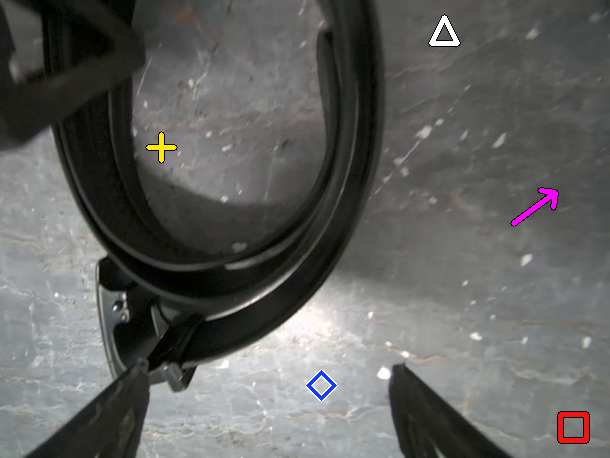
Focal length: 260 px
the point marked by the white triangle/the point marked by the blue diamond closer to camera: point marked by the white triangle
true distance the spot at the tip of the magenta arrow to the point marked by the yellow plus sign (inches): 8.2
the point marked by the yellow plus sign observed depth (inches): 5.2
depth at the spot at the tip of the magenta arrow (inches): 5.9
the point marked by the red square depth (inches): 6.9
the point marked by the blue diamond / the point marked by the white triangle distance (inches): 7.5
